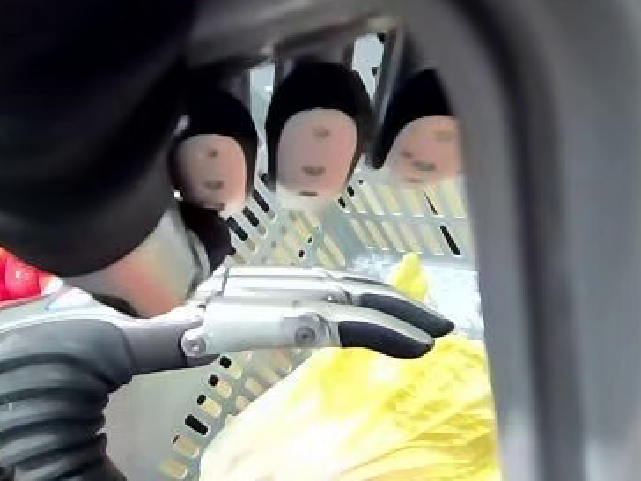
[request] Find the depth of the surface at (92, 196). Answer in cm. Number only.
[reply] 7
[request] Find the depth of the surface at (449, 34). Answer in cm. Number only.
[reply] 6
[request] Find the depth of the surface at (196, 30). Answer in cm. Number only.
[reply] 6
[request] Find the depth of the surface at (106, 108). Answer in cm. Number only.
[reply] 6
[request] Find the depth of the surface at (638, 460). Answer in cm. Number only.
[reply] 7
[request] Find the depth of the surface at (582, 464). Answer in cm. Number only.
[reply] 7
